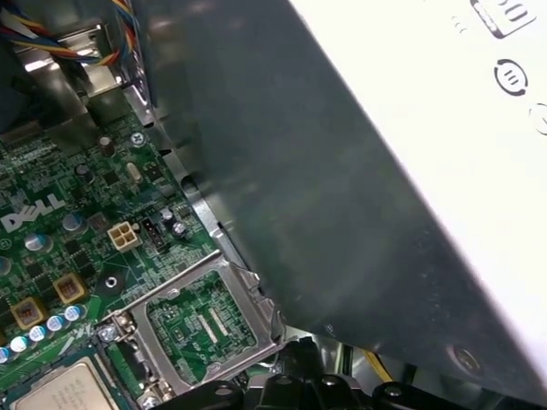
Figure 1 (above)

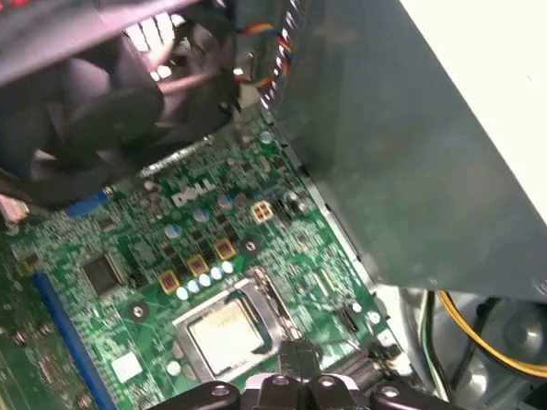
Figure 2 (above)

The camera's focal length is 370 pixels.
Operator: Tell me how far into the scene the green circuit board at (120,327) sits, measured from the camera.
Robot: approximately 20.8 cm
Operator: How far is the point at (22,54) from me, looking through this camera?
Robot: approximately 8.4 cm
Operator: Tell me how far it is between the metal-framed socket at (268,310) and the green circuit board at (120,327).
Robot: approximately 8.6 cm
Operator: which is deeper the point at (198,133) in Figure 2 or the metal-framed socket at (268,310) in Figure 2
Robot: the metal-framed socket at (268,310) in Figure 2
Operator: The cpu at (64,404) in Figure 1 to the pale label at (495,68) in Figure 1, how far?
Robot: approximately 18.3 cm
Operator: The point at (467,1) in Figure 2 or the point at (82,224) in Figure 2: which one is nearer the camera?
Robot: the point at (467,1) in Figure 2
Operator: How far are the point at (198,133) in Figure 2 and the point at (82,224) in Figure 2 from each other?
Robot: approximately 9.8 cm
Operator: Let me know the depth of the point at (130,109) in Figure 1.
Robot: approximately 18.7 cm
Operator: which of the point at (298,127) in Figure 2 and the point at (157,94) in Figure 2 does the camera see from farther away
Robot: the point at (298,127) in Figure 2
